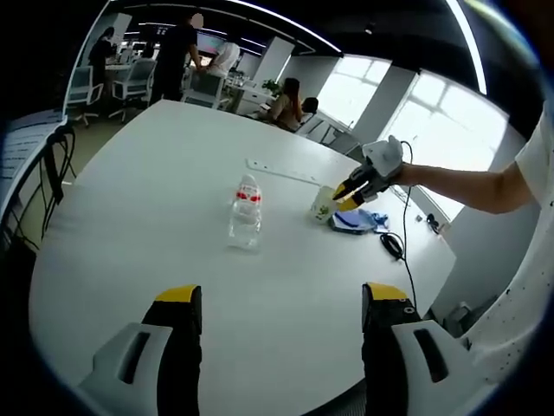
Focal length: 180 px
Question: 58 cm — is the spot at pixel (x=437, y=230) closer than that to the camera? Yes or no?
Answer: No

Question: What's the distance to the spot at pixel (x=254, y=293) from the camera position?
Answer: Roughly 0.249 m

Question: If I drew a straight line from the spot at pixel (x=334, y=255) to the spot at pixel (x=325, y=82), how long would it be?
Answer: Roughly 5.028 m

